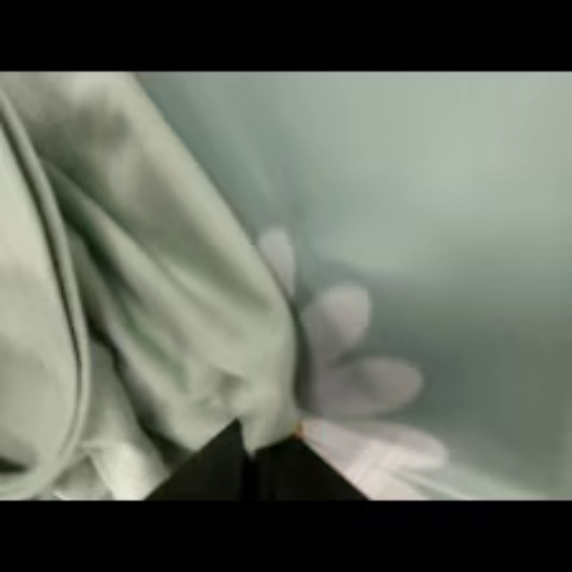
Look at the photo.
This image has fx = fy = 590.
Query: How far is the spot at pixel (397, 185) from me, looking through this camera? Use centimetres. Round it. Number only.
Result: 12
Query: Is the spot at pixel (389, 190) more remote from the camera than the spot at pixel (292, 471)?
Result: No
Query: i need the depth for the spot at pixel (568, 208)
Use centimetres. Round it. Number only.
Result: 10
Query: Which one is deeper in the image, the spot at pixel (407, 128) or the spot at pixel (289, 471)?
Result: spot at pixel (289, 471)
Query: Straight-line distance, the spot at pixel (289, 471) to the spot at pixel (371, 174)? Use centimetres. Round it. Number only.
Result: 7
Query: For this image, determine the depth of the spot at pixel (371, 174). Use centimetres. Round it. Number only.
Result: 12
